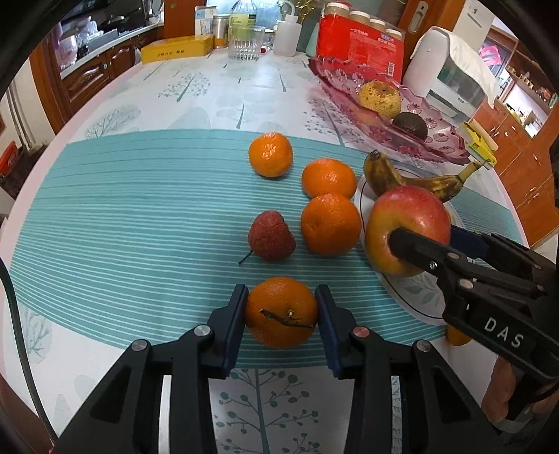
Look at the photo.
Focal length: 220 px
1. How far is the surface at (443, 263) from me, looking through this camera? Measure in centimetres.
8.8cm
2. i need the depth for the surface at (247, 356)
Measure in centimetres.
12.4cm
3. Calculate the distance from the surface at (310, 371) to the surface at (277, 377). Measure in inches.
0.9in
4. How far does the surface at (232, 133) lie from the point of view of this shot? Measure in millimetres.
219mm
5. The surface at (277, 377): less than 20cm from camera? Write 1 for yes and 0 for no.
1
